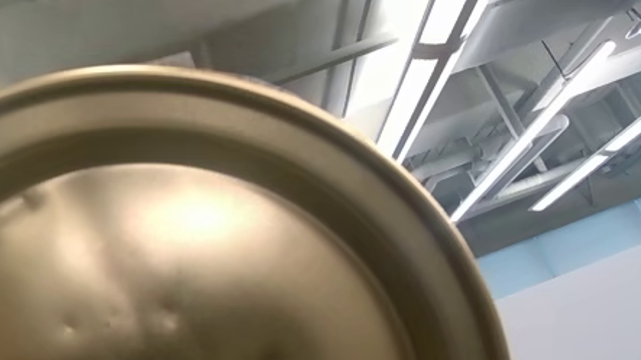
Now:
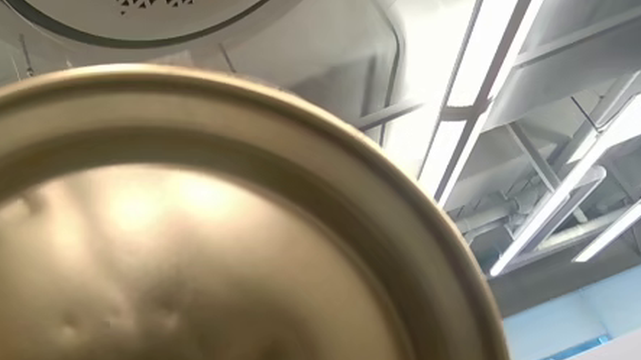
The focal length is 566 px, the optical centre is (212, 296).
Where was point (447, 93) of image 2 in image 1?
[421, 29]
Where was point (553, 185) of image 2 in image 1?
[517, 133]
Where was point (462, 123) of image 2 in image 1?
[433, 62]
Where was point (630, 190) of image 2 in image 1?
[589, 141]
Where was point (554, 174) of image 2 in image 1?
[520, 121]
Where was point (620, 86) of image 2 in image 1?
[591, 32]
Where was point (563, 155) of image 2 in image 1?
[529, 102]
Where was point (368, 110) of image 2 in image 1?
[339, 43]
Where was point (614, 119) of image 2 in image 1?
[581, 66]
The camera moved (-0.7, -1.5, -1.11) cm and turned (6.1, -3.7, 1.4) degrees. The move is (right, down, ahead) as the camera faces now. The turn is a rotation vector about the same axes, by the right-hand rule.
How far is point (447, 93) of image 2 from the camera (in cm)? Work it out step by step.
In image 1: (421, 29)
Lens distortion: small
With the camera's turn undone = (421, 29) rotated by (-6.1, 3.7, -1.4) degrees = (448, 88)
Parallax in y = 88 − 93 = -5 px, too small to triangulate
Estimated depth ≈ 186.4 cm
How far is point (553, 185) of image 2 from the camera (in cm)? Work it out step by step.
In image 1: (517, 133)
Lens distortion: small
With the camera's turn undone = (517, 133) rotated by (-6.1, 3.7, -1.4) degrees = (554, 184)
Parallax in x = 554 − 553 = 1 px, too small to triangulate
Estimated depth ≈ 336.1 cm
